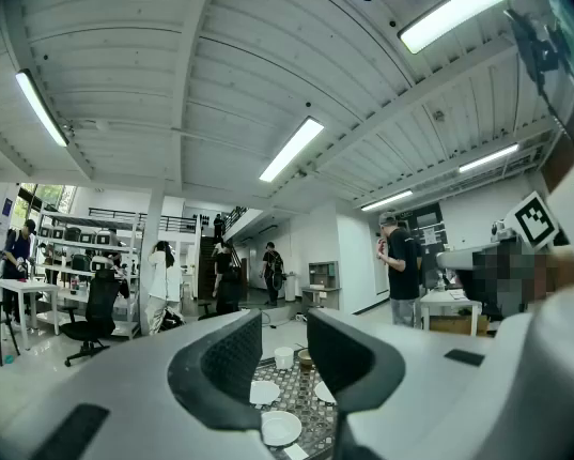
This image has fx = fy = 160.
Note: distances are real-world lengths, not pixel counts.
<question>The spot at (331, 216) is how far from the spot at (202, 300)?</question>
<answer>14.0 ft.</answer>
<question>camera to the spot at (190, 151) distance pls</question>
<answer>6.9 ft.</answer>
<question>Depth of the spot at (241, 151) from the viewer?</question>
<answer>7.4 ft.</answer>
